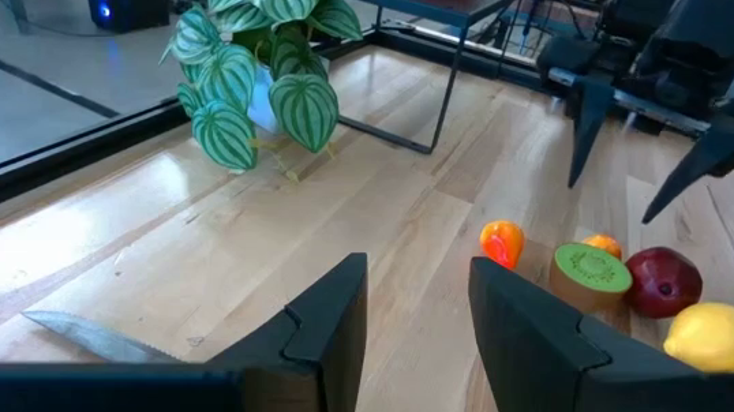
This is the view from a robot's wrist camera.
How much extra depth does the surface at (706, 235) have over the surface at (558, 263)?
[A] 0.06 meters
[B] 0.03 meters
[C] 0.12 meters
[C] 0.12 meters

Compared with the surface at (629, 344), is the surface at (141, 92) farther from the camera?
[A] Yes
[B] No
[A] Yes

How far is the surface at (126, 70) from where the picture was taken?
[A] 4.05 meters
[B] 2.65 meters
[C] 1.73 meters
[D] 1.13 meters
[B] 2.65 meters

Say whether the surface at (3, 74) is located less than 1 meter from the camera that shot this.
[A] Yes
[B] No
[B] No

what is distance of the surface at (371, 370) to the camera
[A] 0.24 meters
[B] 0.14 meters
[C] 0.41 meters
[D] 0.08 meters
[A] 0.24 meters

